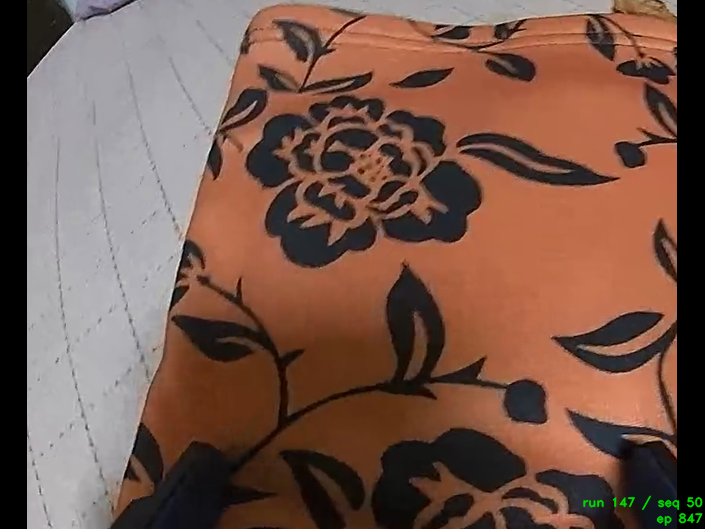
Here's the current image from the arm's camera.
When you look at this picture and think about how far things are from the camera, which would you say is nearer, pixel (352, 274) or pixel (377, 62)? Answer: pixel (352, 274)
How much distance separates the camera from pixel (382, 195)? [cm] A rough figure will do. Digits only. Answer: 15
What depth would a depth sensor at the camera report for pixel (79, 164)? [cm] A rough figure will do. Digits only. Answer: 29
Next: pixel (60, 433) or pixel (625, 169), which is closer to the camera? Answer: pixel (625, 169)
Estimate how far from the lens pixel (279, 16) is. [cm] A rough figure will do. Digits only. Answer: 19
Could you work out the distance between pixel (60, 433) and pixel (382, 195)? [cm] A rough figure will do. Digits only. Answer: 18
